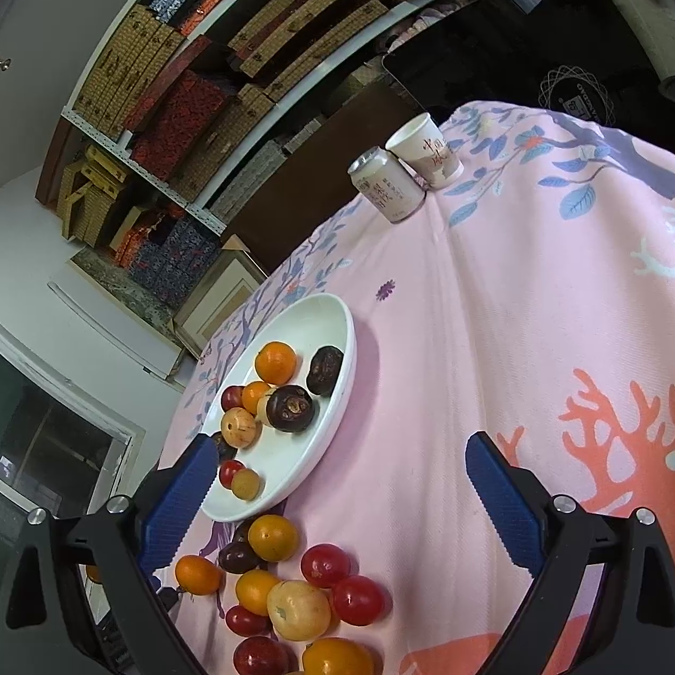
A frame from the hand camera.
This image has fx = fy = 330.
the red cherry tomato at 324,563 is the destination; in depth from the camera, the dark brown fruit at 324,370 goes closer
Along the camera's depth axis, the orange at 277,358 relative to the red cherry tomato at 324,563 is farther.
toward the red cherry tomato at 324,563, the camera-relative depth direction for the plate at 315,322: closer
